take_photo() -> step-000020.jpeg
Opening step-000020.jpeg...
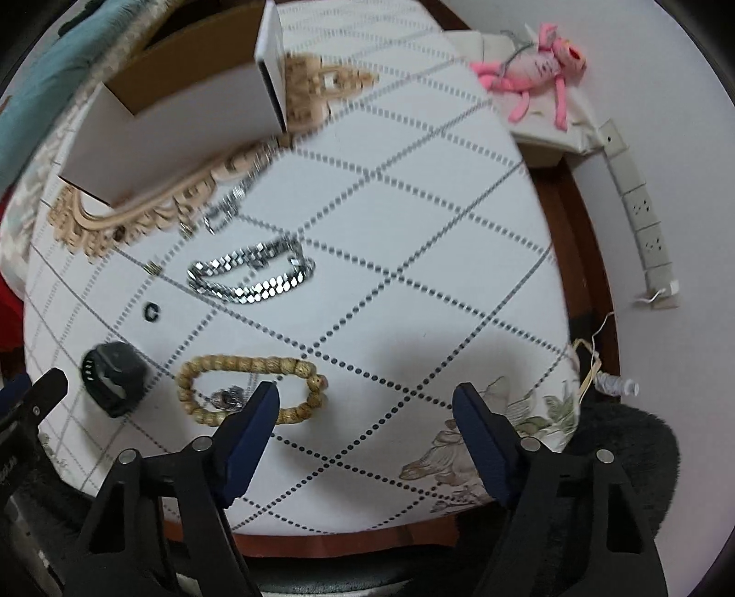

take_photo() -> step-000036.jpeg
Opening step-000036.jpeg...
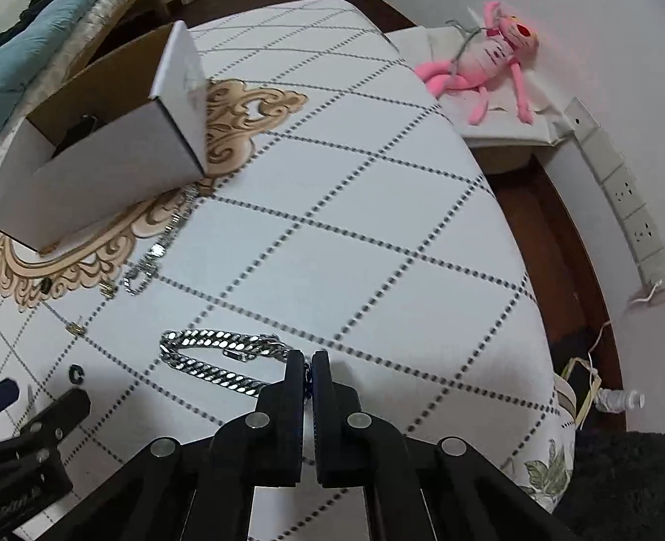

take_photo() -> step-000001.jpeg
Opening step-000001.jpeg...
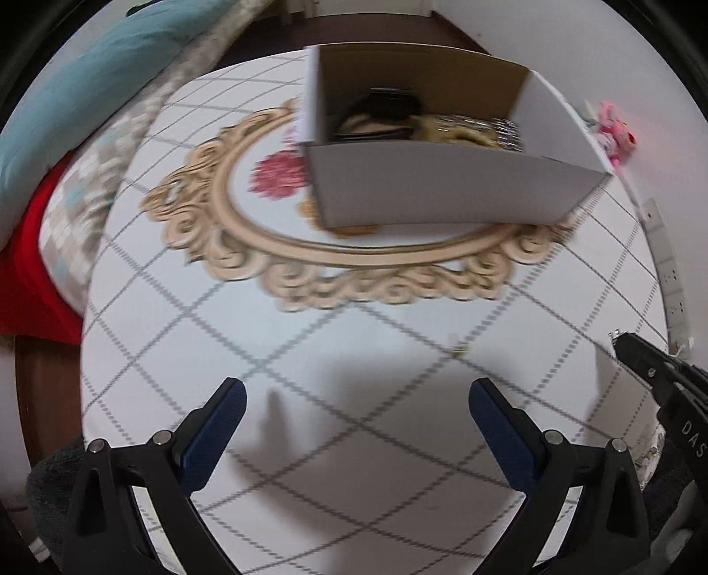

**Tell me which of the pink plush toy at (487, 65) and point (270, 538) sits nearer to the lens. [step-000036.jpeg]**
That's point (270, 538).

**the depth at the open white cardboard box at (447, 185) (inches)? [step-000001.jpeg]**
Its depth is about 4.9 in.

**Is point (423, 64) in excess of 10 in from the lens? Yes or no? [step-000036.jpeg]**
Yes

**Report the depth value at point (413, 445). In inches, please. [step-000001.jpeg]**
5.1 in, roughly.

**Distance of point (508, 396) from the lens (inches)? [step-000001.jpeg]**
That's 5.3 in.

